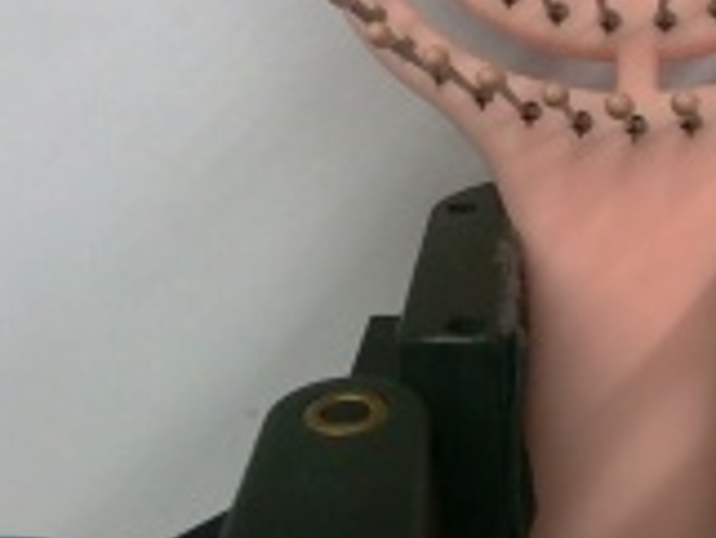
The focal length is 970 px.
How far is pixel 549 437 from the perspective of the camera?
0.09 m

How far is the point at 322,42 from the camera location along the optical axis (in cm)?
13.9

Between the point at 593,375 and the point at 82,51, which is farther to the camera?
the point at 82,51

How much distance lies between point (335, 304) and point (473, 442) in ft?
0.19

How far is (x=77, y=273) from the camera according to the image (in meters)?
0.15

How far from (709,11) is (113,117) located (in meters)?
0.09

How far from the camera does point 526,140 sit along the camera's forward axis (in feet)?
0.30

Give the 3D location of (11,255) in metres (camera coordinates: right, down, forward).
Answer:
(-0.048, -0.002, 0.151)

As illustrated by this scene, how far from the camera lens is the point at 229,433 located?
0.441 feet

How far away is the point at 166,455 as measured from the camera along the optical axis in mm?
137

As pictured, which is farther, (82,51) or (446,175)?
(82,51)

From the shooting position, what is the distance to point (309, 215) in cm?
13.6

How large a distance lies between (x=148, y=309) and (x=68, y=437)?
21mm

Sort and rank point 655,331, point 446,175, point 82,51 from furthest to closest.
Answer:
1. point 82,51
2. point 446,175
3. point 655,331

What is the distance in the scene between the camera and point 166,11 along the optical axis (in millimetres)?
149

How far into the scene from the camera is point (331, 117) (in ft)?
0.45

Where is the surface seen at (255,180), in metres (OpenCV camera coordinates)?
(-0.013, -0.012, 0.139)

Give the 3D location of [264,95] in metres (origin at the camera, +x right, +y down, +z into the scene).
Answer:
(-0.012, -0.024, 0.141)

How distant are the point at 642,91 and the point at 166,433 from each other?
0.08 metres

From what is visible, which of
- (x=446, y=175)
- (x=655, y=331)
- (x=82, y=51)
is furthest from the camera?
(x=82, y=51)

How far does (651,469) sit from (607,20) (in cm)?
4.1

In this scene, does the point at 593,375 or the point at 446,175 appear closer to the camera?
the point at 593,375

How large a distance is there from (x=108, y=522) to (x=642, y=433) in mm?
82
